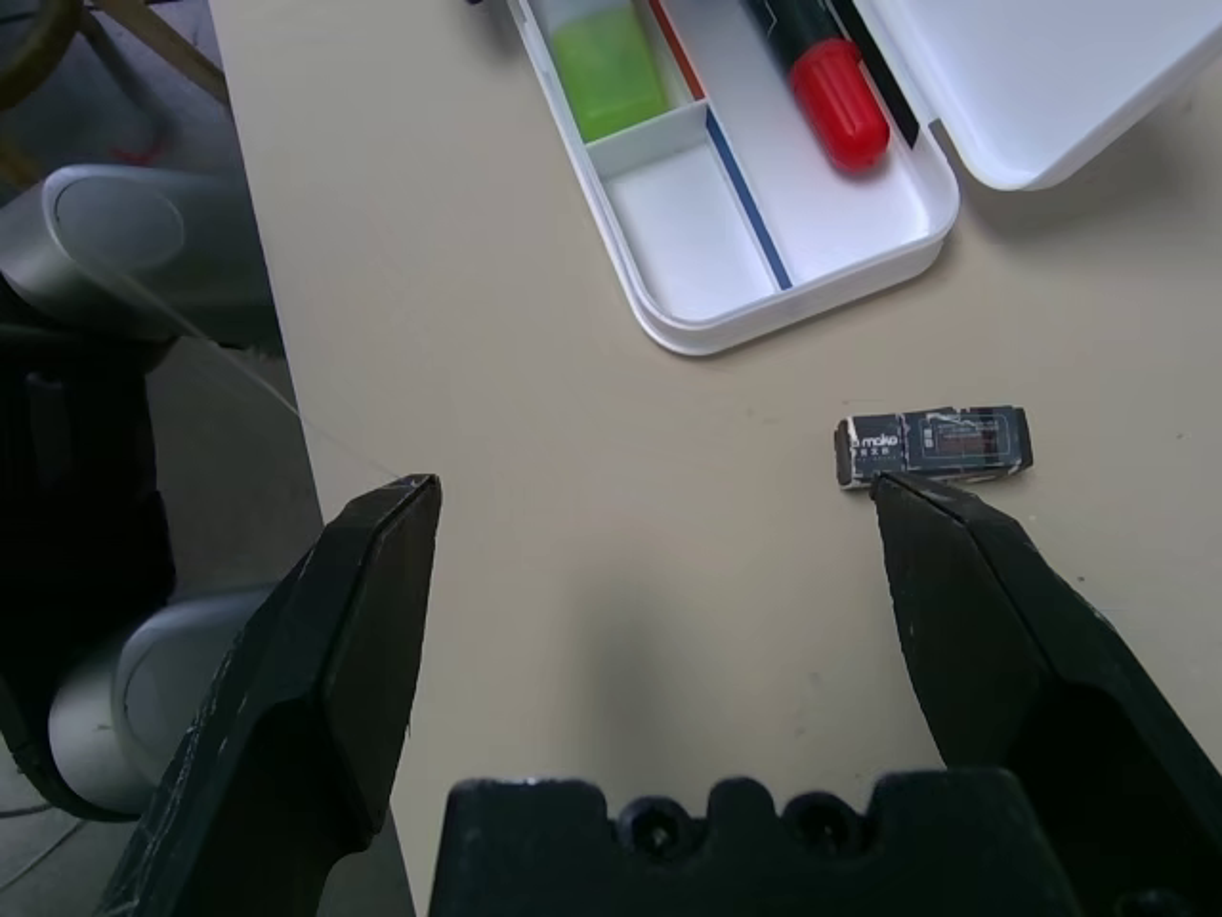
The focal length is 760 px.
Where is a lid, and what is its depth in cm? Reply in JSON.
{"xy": [1033, 85], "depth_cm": 17.1}
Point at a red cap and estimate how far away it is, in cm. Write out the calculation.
Location: (833, 94)
Edges: (815, 44), (865, 168)
Apparent size = sqrt((865 - 815)**2 + (168 - 44)**2) = 134 px
Physical size ~ 3.6 cm
Distance from the camera = focal length * physical size / apparent size = 760 * 3.6 / 134 = 20.4 cm
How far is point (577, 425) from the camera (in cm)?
19.9
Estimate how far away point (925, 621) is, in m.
0.10
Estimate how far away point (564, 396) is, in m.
0.20
